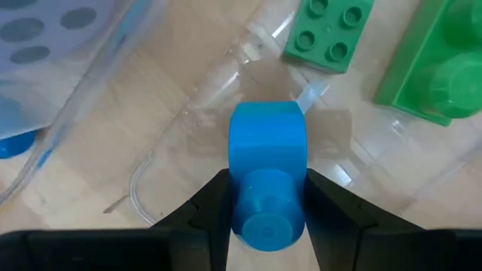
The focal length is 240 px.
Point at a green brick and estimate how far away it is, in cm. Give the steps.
Position in the image: (330, 21)
Edge pixels: (296, 17), (358, 39)
Span in pixels = √((358 - 296)² + (39 - 17)²) = 66 px
Actual span ≈ 3.1 cm
Distance = focal length × actual span / span in pixels = 240 × 3.1 / 66 = 11.3 cm
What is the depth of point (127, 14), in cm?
14.2
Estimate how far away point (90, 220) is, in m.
0.173
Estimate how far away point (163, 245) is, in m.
0.034
